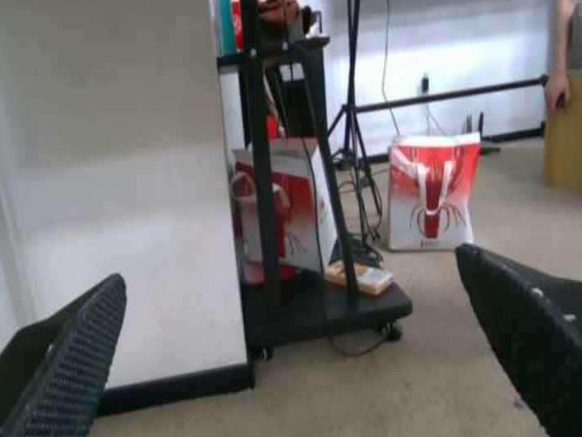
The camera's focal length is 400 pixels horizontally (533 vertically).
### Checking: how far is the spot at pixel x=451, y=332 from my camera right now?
approx. 103.1 centimeters

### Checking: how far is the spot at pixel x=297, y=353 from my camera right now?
approx. 101.5 centimeters

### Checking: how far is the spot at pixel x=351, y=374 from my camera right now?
approx. 91.8 centimeters

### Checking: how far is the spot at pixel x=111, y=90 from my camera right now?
approx. 75.5 centimeters

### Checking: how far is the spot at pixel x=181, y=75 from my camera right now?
approx. 77.2 centimeters

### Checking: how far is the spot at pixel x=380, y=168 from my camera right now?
approx. 296.7 centimeters

